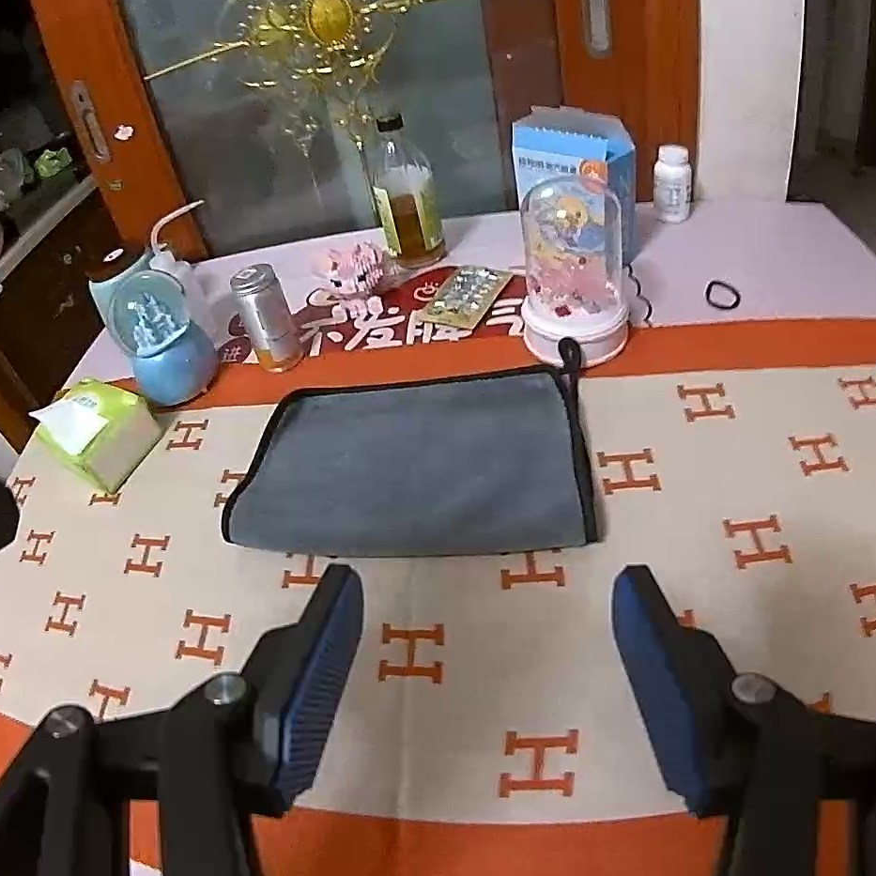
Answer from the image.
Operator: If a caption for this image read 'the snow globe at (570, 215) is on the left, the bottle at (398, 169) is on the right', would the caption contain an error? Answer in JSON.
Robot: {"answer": "yes"}
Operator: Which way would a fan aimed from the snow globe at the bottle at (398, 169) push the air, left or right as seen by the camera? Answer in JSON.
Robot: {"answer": "left"}
